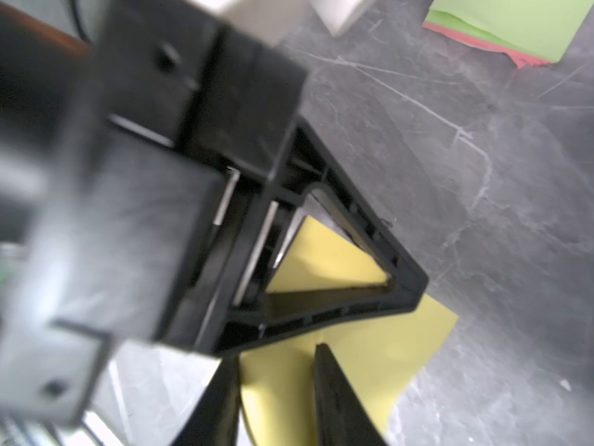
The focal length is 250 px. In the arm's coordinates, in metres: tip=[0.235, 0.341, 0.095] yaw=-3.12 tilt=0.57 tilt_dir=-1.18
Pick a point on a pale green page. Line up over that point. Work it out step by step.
Pale green page: pixel (534, 24)
Going straight down, the gripper lands at: (299, 300)
Error right in the picture ≈ 0.134 m
Error up in the picture ≈ 0.157 m
Picture right, in the arm's axes = (cos(yaw), sin(yaw)) = (cos(-3.12), sin(-3.12)) = (-1.000, -0.022)
Picture up, in the arm's axes = (-sin(yaw), cos(yaw)) = (0.022, -1.000)
Move = error right * picture right + error up * picture up = 0.134 * (-1.000, -0.022) + 0.157 * (0.022, -1.000) = (-0.131, -0.160) m
New position = tip + move = (0.235, 0.341) + (-0.131, -0.160) = (0.104, 0.181) m
Distance to move = sqrt((-0.131)^2 + (-0.160)^2) = 0.207 m
Already lined up (within 0.02 m)? 0.207 >= 0.02, so no
